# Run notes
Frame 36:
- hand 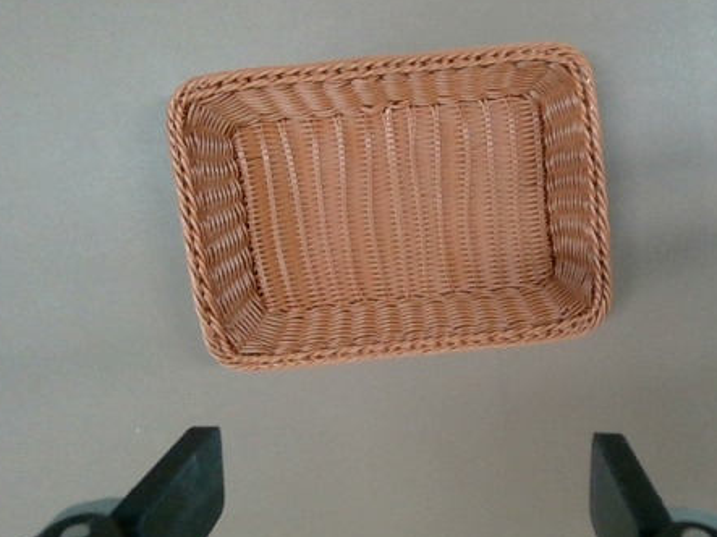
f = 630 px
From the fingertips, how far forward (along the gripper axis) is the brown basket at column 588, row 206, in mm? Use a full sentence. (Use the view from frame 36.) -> Along the gripper's pointing direction, the brown basket at column 588, row 206 lies ahead of the fingertips by 370 mm.
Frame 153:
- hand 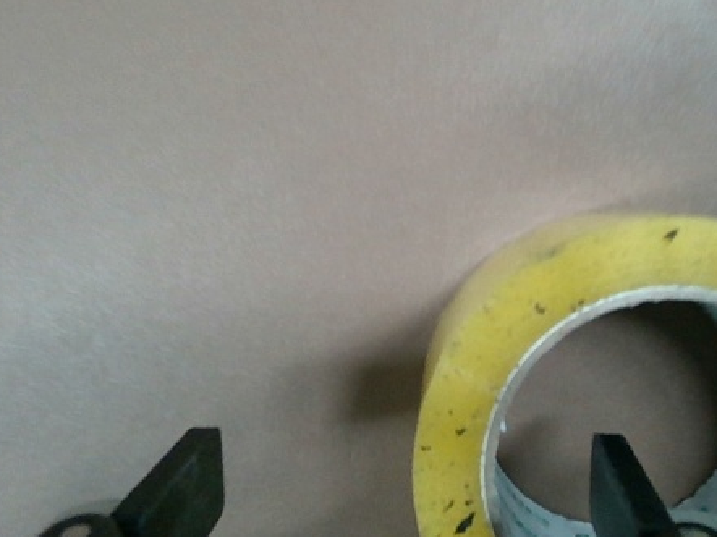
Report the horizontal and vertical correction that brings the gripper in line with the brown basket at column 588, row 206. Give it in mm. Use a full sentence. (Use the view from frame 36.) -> The planar move that aligns the end effector with the brown basket at column 588, row 206 is 128 mm to the right and 50 mm up.
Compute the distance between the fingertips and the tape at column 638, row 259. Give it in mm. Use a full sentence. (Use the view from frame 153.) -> The separation between the fingertips and the tape at column 638, row 259 measures 82 mm.
